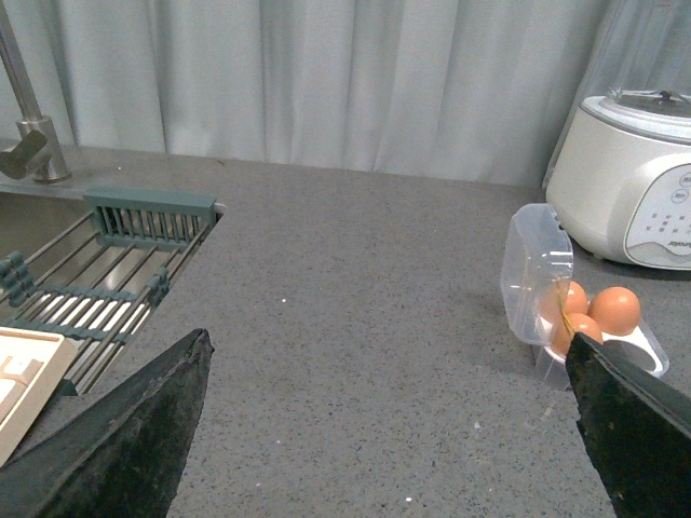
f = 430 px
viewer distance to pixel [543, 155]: 72.6 cm.
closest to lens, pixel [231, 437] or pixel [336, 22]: Pixel [231, 437].
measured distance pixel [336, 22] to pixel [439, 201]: 31.6 cm.
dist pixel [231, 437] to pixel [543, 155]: 66.5 cm.
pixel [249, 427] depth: 32.1 cm.
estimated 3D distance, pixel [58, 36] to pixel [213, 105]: 26.4 cm.
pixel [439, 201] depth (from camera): 70.3 cm.
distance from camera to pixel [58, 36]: 70.0 cm.
